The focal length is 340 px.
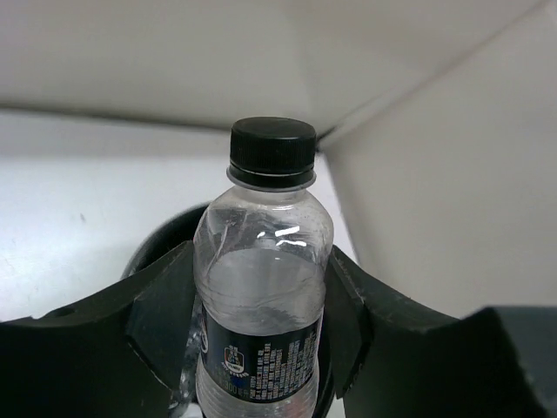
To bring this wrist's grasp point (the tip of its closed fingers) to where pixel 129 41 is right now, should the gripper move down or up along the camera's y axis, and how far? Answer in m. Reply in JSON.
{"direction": "up", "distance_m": 0.236}

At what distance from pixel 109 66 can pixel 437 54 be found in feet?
1.919

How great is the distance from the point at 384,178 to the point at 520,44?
365 millimetres

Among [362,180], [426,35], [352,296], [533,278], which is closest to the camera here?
[352,296]

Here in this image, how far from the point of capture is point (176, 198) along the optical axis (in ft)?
2.036

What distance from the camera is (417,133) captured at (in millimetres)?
775

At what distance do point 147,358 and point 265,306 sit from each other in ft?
0.141

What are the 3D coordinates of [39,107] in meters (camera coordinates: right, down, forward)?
(-0.354, -0.159, 0.514)

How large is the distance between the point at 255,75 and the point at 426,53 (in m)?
0.333

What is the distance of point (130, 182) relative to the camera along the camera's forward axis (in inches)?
22.81

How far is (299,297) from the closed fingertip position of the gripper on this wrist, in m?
0.035

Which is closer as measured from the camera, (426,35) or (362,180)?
(426,35)

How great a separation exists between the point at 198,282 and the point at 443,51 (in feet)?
2.344

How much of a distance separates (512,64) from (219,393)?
76.1 centimetres

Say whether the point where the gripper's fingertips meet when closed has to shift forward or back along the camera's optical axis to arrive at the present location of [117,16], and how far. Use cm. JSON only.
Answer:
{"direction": "forward", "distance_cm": 24.5}

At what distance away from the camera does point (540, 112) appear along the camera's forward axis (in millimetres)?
601

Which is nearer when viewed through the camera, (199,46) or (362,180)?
(199,46)

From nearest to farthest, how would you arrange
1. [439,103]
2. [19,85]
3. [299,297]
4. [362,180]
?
[299,297]
[19,85]
[439,103]
[362,180]

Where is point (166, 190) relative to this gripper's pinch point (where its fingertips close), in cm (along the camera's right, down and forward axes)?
(-18.5, -5.6, 46.7)

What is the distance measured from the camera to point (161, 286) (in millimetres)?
99

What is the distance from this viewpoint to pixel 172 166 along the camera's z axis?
2.104 feet

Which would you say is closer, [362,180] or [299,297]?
[299,297]

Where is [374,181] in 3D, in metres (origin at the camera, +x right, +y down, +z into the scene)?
(0.263, -0.079, 0.874)

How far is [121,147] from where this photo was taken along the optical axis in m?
0.592

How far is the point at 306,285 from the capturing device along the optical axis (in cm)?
12.1

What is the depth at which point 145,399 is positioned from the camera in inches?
3.45

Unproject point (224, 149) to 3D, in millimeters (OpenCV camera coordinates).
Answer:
(-101, -135, 735)
